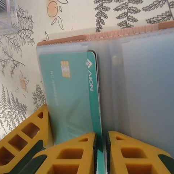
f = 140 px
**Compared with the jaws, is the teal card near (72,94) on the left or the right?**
left

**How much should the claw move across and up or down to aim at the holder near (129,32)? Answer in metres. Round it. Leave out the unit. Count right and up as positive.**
(+0.01, +0.06)

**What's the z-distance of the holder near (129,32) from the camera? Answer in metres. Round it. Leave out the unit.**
0.08

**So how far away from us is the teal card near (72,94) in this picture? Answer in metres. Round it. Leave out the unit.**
0.10

